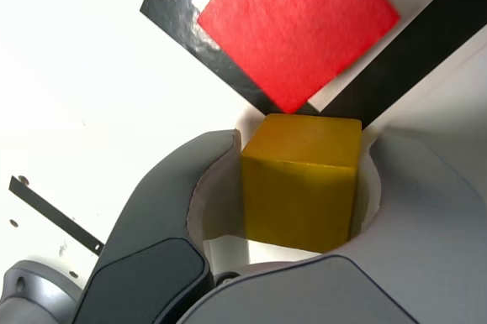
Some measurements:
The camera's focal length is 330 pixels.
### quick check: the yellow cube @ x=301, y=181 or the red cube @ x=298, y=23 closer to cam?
the red cube

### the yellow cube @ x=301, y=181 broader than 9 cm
no

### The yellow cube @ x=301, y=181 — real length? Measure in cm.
about 5.4 cm

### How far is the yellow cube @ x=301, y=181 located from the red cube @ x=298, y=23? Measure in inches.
about 1.9 in

